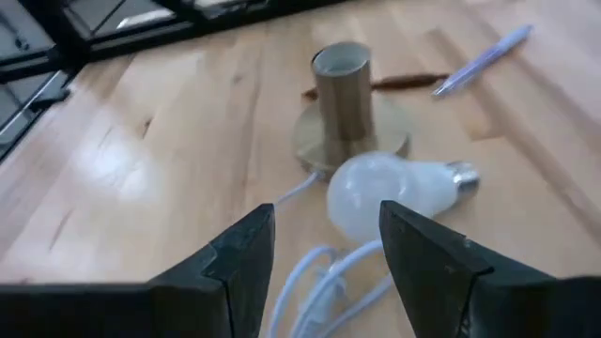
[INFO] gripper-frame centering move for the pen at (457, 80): Right by 13.6 cm and up by 3.3 cm
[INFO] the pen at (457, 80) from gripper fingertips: 24.9 cm
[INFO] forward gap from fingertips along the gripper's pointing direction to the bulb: 7.7 cm
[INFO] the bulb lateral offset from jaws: Right by 7.1 cm
